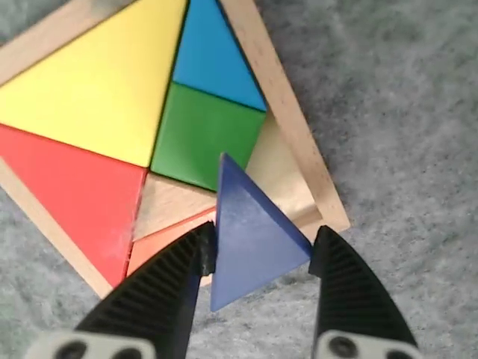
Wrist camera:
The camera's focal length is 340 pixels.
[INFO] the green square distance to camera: 5 inches
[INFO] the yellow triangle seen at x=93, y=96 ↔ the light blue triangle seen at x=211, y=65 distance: 2 inches
